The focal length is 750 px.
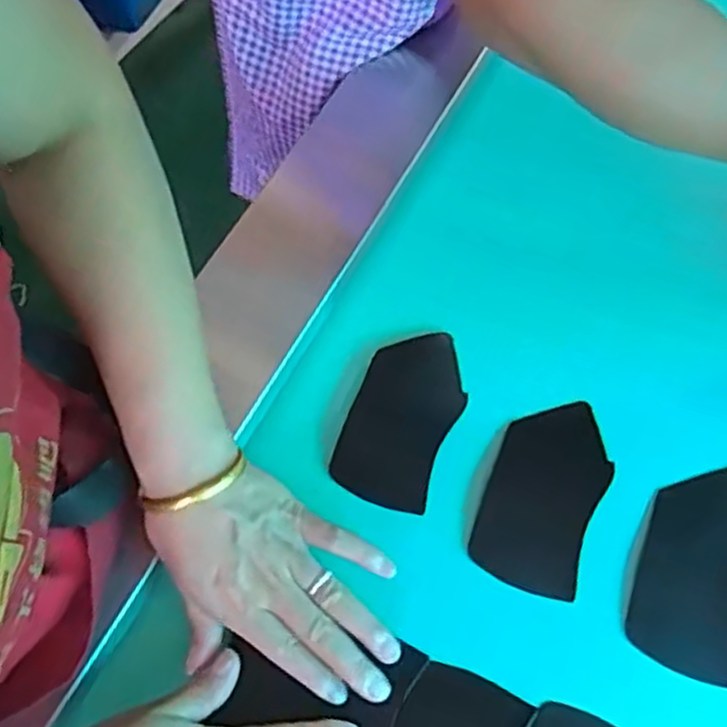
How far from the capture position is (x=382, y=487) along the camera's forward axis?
493mm

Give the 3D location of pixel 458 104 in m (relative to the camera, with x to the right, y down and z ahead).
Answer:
(0.076, -0.206, 0.594)

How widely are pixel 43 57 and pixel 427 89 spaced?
43.8cm

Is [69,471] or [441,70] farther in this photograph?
[441,70]

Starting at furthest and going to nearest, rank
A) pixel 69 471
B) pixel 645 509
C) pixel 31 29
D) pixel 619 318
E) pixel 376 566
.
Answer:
pixel 619 318
pixel 645 509
pixel 376 566
pixel 69 471
pixel 31 29

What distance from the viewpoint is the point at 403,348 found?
547mm

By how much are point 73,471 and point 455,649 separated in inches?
9.62

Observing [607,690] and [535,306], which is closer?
[607,690]

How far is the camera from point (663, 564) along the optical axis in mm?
469

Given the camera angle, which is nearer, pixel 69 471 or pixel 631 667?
pixel 69 471

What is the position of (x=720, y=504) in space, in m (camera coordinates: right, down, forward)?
(0.229, 0.091, 0.479)

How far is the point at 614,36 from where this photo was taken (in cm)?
37.1

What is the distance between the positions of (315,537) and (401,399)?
13.0 cm

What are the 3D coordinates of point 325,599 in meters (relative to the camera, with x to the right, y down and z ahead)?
(-0.022, 0.134, 0.423)

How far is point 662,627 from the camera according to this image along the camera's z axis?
0.450 m

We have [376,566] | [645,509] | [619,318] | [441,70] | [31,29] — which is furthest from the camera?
[441,70]

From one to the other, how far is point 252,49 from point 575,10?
376mm

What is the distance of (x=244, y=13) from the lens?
0.643 metres

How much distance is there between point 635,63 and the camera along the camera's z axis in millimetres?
388

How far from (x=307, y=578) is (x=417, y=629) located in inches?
3.21

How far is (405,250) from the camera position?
596 mm

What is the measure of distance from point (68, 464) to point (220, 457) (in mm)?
80

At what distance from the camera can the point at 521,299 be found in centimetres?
56.9
